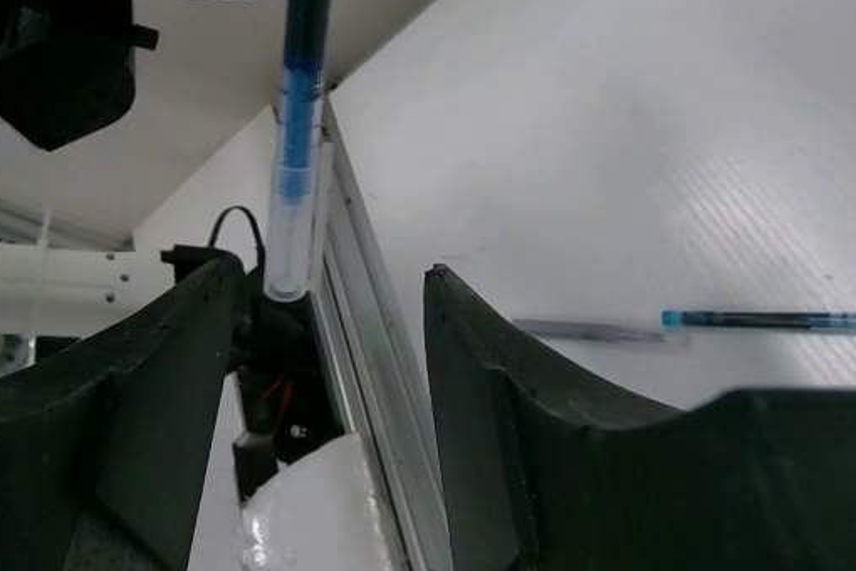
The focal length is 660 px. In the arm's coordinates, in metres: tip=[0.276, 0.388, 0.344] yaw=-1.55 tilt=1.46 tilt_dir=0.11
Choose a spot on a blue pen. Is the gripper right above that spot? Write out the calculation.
Blue pen: at (291, 172)
Going straight down, the gripper lands at: (715, 467)
Gap right in the picture ≈ -0.004 m
Gap up in the picture ≈ 0.025 m
Picture right, in the arm's axes = (cos(yaw), sin(yaw)) = (cos(-1.55), sin(-1.55)) = (0.021, -1.000)
Picture up, in the arm's axes = (-sin(yaw), cos(yaw)) = (1.000, 0.021)
Move = gap right · picture right + gap up · picture up = -0.004 · (0.021, -1.000) + 0.025 · (1.000, 0.021) = (0.025, 0.005) m
New position = tip + move = (0.276, 0.388) + (0.025, 0.005) = (0.301, 0.393) m
Distance to move = √(0.025² + 0.005²) = 0.025 m
Lined up (within 0.02 m)? 0.025 ≥ 0.02, so no
